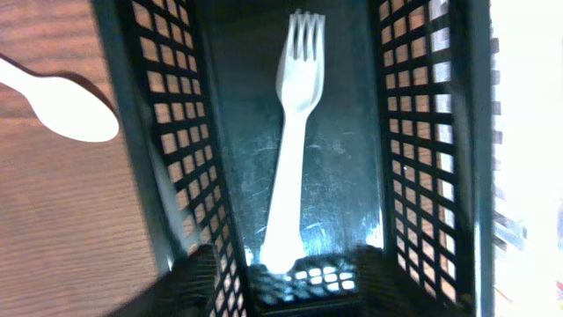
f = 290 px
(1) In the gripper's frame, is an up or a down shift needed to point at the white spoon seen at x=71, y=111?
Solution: Up.
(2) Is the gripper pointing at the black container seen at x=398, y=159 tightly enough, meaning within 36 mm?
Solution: No.
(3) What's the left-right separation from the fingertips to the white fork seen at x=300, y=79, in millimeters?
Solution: 11 mm to the right.
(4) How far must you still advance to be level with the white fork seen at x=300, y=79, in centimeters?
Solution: Around 10.5 cm.
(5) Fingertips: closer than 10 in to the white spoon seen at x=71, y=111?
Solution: Yes.
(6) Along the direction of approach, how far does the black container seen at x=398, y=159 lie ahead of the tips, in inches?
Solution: Around 3.1 in.
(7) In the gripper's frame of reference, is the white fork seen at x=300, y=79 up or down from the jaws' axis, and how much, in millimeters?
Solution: 39 mm up.
